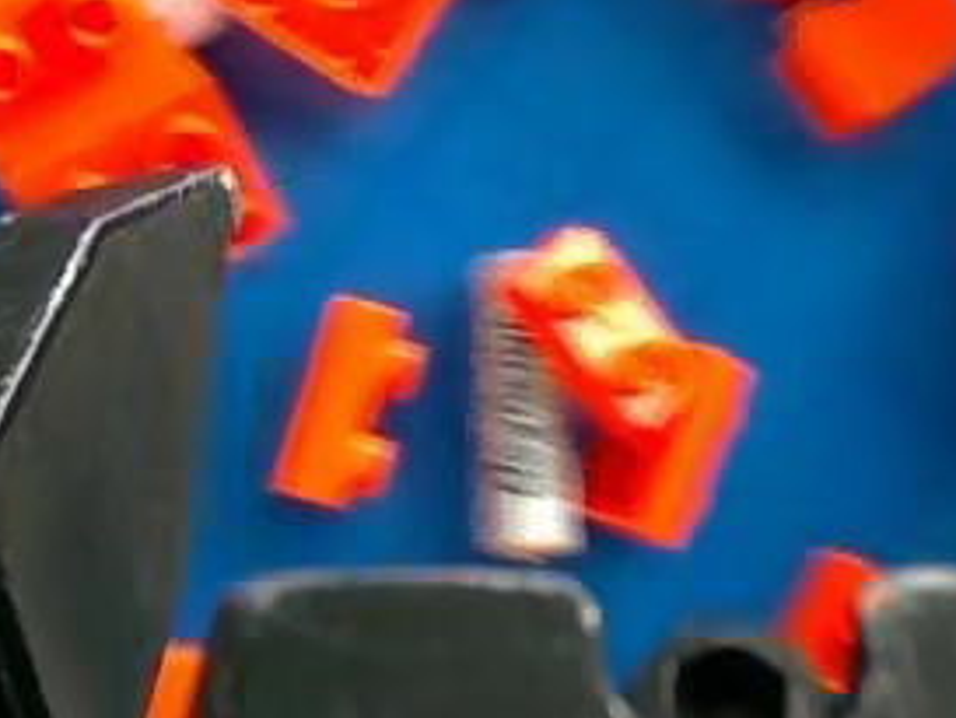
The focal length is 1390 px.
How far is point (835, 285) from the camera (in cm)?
22.6
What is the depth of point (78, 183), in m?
0.18
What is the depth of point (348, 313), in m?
0.20
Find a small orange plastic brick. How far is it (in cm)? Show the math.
Pixel: (337, 467)
Endpoints: (322, 507), (384, 310)
Size in the image = √((384 − 322)² + (507 − 310)²) = 207 px
True size ≈ 2.9 cm
Distance from the camera = focal length × true size / size in the image = 1390 × 2.9 / 207 = 19.5 cm
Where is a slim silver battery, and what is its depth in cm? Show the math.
Pixel: (523, 443)
Endpoints: (476, 406), (563, 405)
Size in the image = √((563 − 476)² + (406 − 405)²) = 87 px
True size ≈ 1.3 cm
Distance from the camera = focal length × true size / size in the image = 1390 × 1.3 / 87 = 20.8 cm
